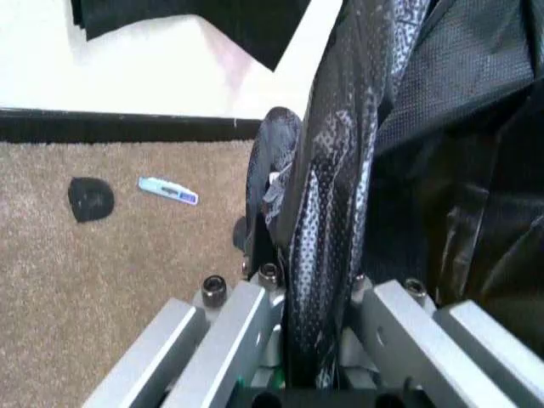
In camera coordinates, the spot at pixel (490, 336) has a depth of 69 mm.
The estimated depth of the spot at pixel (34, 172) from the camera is 406 mm.
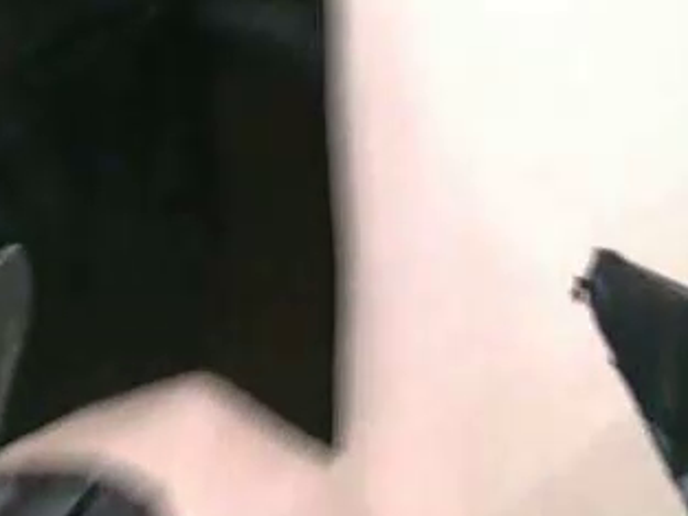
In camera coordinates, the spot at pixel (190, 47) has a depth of 396 mm.
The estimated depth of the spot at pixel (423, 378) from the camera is 541 mm.
